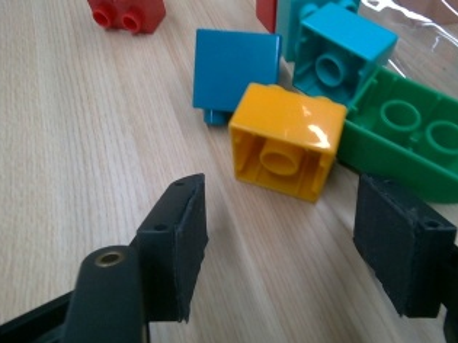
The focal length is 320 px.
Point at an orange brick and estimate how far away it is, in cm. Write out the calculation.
Location: (287, 140)
Edges: (230, 123), (334, 155)
Apparent size = sqrt((334 - 230)^2 + (155 - 123)^2) = 109 px
Physical size: about 3.1 cm
Depth = focal length * physical size / apparent size = 320 * 3.1 / 109 = 9.1 cm
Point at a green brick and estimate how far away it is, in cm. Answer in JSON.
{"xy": [428, 137], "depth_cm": 9.9}
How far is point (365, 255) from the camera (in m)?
0.10
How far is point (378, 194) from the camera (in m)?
0.08
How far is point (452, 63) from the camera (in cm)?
15.1
